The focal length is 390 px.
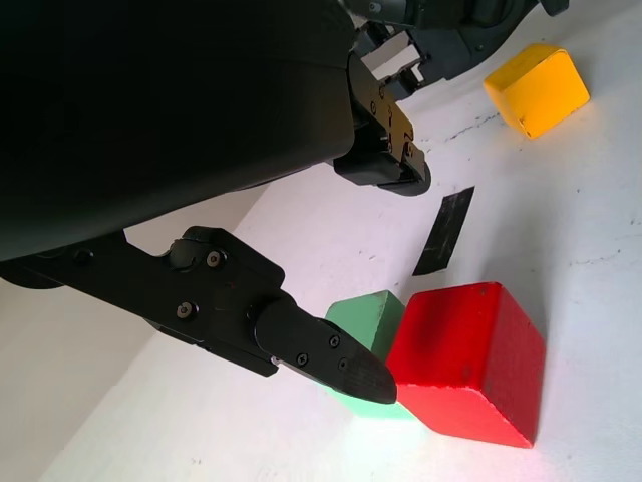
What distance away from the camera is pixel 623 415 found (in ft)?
0.477

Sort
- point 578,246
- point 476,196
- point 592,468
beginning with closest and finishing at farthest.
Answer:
point 592,468 → point 578,246 → point 476,196

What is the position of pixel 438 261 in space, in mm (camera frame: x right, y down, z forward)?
(79, 16, 261)

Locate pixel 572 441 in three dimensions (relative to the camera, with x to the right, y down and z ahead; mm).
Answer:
(97, 79, 151)

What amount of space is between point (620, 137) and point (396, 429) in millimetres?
212

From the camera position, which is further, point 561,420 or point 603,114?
point 603,114

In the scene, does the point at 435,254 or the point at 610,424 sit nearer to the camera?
the point at 610,424

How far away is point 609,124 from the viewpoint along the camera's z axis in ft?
0.792

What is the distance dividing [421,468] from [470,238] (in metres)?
0.140

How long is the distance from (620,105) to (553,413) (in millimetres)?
200

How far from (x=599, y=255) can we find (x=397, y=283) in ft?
0.391

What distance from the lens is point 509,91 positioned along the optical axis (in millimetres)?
264

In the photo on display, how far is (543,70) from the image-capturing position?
0.841ft

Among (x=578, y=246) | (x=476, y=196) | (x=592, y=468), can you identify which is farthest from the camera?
(x=476, y=196)

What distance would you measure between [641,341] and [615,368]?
1.5 cm

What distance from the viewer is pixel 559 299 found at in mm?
191

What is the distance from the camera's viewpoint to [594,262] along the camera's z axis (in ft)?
0.627

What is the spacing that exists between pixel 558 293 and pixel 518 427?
0.074 meters

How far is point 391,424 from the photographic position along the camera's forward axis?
20.8 centimetres

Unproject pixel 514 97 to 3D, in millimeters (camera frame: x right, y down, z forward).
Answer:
(132, -95, 266)

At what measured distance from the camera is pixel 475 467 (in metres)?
0.169

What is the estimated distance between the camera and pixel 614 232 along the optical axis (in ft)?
0.636

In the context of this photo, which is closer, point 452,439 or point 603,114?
point 452,439
